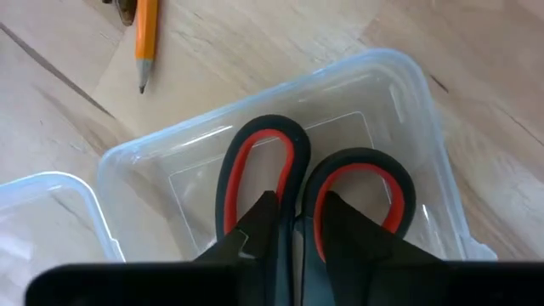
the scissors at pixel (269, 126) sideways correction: Left 1.2 centimetres.
